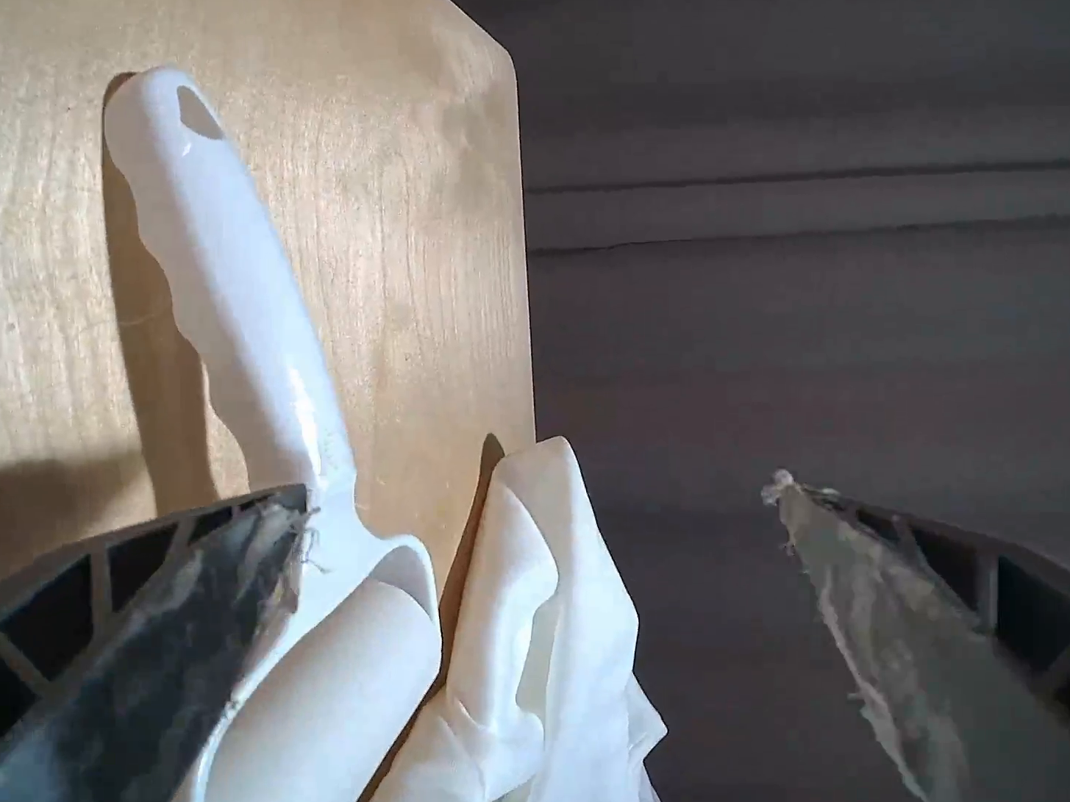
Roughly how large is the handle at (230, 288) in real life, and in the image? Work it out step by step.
Physical span ~ 10.1 cm
Endpoints: (142, 73), (320, 504)
Apparent span = sqrt((320 - 142)**2 + (504 - 73)**2) = 466 px
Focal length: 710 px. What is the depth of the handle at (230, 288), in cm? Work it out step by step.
Distance = focal length * physical span / apparent span = 710 * 10.1 / 466 = 15.4 cm
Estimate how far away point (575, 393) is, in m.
1.072
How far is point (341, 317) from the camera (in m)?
0.251
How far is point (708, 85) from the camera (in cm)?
97.3
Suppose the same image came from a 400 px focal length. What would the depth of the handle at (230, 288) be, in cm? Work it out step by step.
Distance = focal length * physical span / apparent span = 400 * 10.1 / 466 = 8.7 cm
